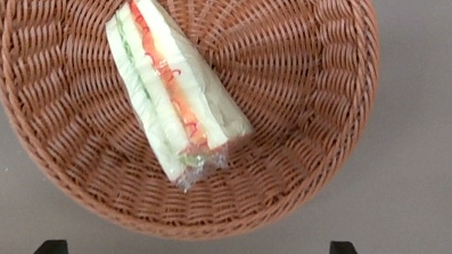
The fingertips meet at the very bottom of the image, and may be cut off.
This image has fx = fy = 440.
Query: How far do the fingertips need to slide left or right to match up with the sandwich at 173,87 (metres)? Leave out the unit. Positive means right.
Result: -0.03
Query: Left or right: where is the basket at 238,15 relative to the jaws?
Result: right
